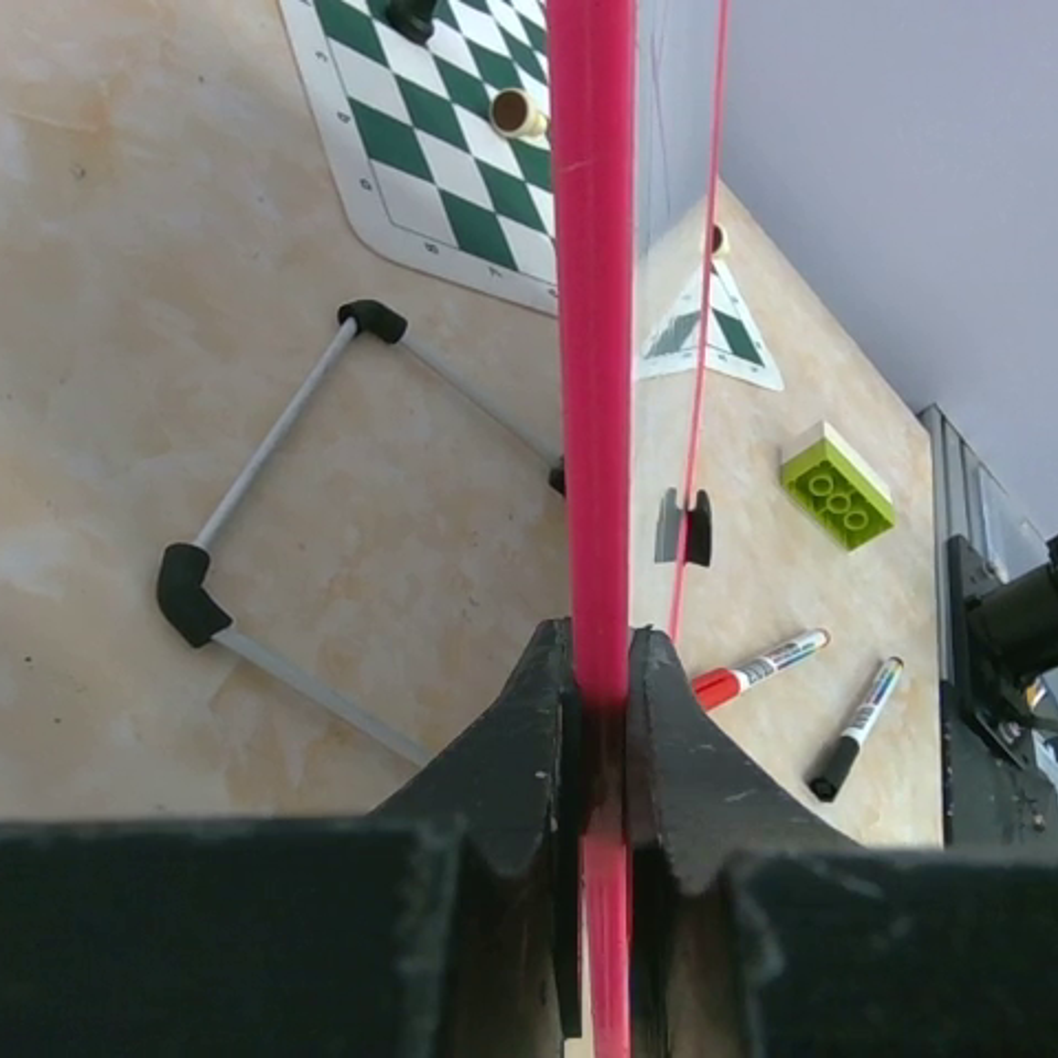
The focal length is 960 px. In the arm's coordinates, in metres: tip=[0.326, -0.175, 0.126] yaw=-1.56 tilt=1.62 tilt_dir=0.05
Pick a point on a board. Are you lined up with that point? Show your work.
Board: pixel (446, 186)
Spot straight below the gripper: (269, 882)
Gap right in the image ≈ 0.000 m
Gap up in the image ≈ 0.321 m
Image right, in the arm's axes = (cos(yaw), sin(yaw)) = (cos(-1.56), sin(-1.56)) = (0.011, -1.000)
Image up, in the arm's axes = (-sin(yaw), cos(yaw)) = (1.000, 0.011)
Move = gap right · image right + gap up · image up = 0.000 · (0.011, -1.000) + 0.321 · (1.000, 0.011) = (0.321, 0.004) m
New position = tip + move = (0.326, -0.175) + (0.321, 0.004) = (0.647, -0.171) m
Length of the move = √(0.321² + 0.004²) = 0.321 m
Lined up (within 0.02 m)? 0.321 ≥ 0.02, so no
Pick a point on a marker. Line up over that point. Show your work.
Marker: pixel (836, 770)
Spot straight below the gripper: (269, 882)
Gap right in the image ≈ 0.234 m
Gap up in the image ≈ 0.117 m
Image right, in the arm's axes = (cos(yaw), sin(yaw)) = (cos(-1.56), sin(-1.56)) = (0.011, -1.000)
Image up, in the arm's axes = (-sin(yaw), cos(yaw)) = (1.000, 0.011)
Move = gap right · image right + gap up · image up = 0.234 · (0.011, -1.000) + 0.117 · (1.000, 0.011) = (0.120, -0.233) m
New position = tip + move = (0.326, -0.175) + (0.120, -0.233) = (0.446, -0.408) m
Length of the move = √(0.120² + (-0.233)²) = 0.262 m
Already lined up (within 0.02 m)? 0.262 ≥ 0.02, so no
